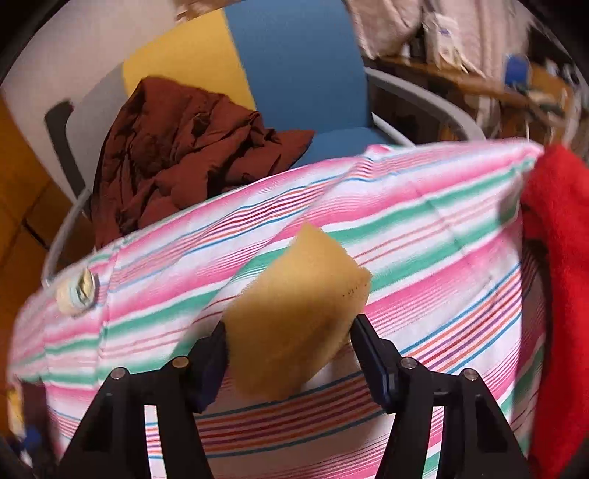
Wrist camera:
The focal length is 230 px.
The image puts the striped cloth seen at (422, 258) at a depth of 151 mm.
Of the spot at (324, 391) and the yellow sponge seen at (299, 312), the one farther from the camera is the spot at (324, 391).
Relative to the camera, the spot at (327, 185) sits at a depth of 209 mm.
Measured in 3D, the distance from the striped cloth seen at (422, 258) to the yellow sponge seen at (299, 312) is 114 mm.
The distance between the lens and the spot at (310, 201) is 202 mm.
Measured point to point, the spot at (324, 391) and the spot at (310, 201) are 156 mm apart.
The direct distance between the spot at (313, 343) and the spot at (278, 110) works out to 681 mm.
